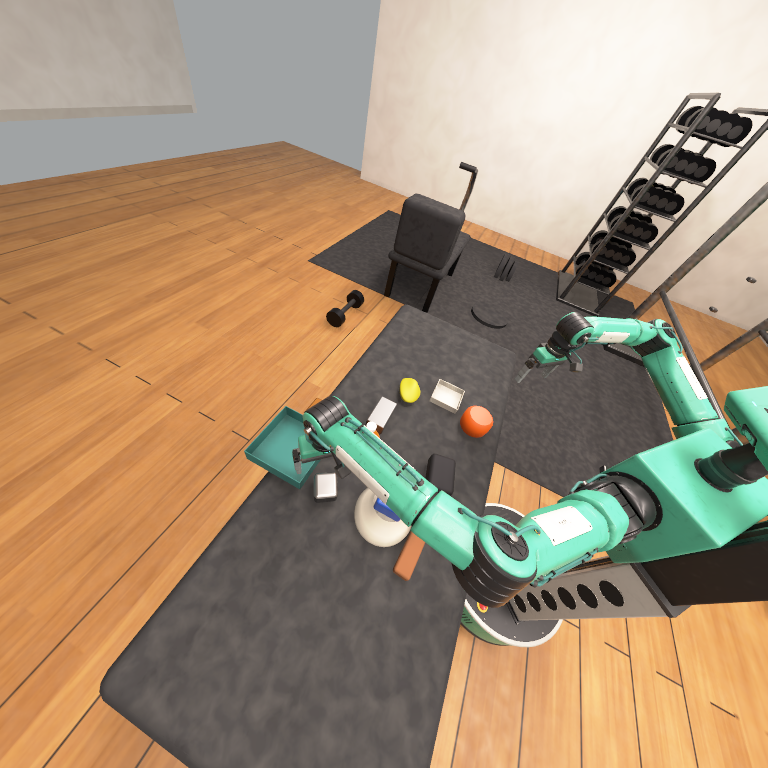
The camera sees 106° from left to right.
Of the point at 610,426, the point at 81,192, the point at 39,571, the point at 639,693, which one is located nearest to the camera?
the point at 39,571

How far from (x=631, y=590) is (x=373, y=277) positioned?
10.226 ft

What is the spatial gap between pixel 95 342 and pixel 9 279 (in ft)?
3.342

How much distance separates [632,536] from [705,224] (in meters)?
5.592

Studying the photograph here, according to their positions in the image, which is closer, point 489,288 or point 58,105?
point 489,288

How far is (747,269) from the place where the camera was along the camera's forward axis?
398.9 cm

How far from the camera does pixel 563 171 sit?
4.131m

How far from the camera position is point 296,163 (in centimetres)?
515.9

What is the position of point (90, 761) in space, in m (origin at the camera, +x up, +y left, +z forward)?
(-1.271, 0.988, 0.974)

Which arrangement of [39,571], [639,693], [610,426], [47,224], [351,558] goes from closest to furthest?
[351,558] → [39,571] → [639,693] → [610,426] → [47,224]

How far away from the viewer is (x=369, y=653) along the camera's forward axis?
686 millimetres

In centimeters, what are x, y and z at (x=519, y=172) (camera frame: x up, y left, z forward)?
(317.2, -203.2, 433.8)

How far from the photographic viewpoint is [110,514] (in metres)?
1.411

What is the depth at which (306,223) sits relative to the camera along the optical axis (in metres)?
3.768

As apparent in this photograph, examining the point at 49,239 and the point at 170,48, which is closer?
the point at 49,239

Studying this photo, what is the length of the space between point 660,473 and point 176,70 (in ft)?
28.764

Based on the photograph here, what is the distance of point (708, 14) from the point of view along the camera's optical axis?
9.638 feet

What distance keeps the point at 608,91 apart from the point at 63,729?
659.9 cm

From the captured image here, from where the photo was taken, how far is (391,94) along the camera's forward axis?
4.379m

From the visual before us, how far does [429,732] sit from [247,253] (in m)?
3.592

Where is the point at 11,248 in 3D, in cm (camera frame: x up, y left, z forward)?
(113.5, 312.0, 242.3)

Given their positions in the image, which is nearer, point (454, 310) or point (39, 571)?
point (39, 571)

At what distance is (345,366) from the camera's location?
2.326 metres
